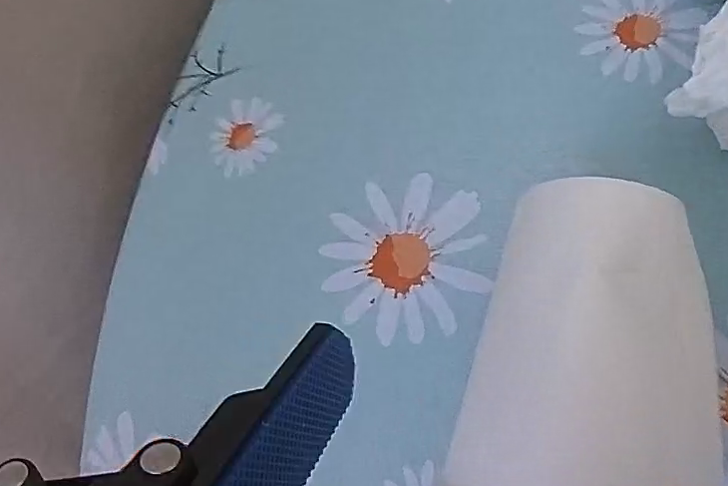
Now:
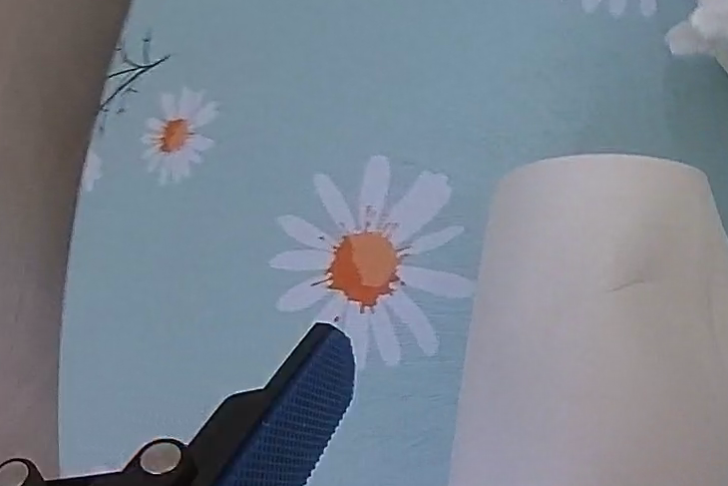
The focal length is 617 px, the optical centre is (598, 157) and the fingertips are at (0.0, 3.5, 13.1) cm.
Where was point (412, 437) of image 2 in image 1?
[425, 401]
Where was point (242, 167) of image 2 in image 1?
[302, 169]
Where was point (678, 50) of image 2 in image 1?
[674, 110]
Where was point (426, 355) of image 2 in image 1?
[445, 336]
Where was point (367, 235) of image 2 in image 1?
[407, 235]
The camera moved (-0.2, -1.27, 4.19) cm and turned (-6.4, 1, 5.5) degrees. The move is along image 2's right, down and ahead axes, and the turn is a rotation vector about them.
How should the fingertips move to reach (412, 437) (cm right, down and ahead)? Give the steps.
In image 1: (425, 401)
Lens distortion: large, but it mostly cancels out here
Corrected for the turn = (425, 401) rotated by (6.4, -1, -5.5) degrees = (440, 341)
Shift in y = 341 - 437 = -96 px
Pixels from centre = 341 - 157 = 184 px
Depth = (focal length * move down - pixels from centre * move ahead) / shift = (617 * (-1.27) - 184 * 4.19) / (-96) = (-783.59 - 770.96) / (-96) = -1554.55 / (-96) = 16.2 cm
Right of the camera ~ -5.5 cm
Down from the camera ~ 8.2 cm
From the fingertips = (right, down, depth) - fingertips = (-5.5, 8.2, 16.2) - (0.0, 3.5, 13.1) = (-5.5, 4.7, 3.1) cm
Would closing now pinch that exact spot? no
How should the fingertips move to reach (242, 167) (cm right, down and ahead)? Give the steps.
In image 1: (302, 169)
Lens distortion: too large to triangulate
Depth ~ 18.9 cm
Right of the camera ~ -12.4 cm
Down from the camera ~ 0.3 cm
From the fingertips = (right, down, depth) - fingertips = (-12.4, 0.3, 18.9) - (0.0, 3.5, 13.1) = (-12.4, -3.2, 5.8) cm
Would closing now pinch that exact spot? no
